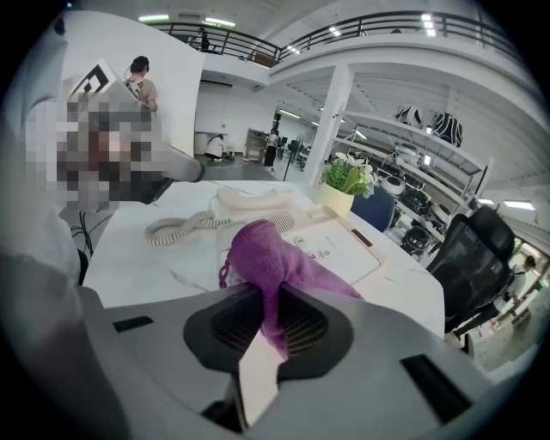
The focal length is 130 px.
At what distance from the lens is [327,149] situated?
6.039 feet

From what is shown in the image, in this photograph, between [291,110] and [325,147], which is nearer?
[325,147]

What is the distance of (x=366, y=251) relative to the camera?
0.522ft

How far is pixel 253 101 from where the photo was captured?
3.738 metres

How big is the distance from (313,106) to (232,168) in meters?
3.936

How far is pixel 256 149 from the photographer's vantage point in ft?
16.273

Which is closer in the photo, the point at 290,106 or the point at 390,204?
the point at 390,204

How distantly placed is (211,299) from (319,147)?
2251 mm

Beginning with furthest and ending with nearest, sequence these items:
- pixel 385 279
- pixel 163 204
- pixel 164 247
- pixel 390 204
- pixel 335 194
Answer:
pixel 390 204
pixel 335 194
pixel 163 204
pixel 385 279
pixel 164 247

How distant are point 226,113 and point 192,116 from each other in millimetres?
2891

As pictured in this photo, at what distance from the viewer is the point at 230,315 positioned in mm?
69

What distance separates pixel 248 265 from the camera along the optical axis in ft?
0.324

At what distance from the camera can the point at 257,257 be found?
101 mm

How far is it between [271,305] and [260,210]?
0.808 feet

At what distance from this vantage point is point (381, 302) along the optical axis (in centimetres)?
16.2

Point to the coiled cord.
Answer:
[176, 225]

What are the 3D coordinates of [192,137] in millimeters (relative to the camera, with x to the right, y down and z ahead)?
(-1327, -1324, 1744)

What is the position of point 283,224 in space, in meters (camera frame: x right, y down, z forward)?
(0.015, 0.010, 0.203)
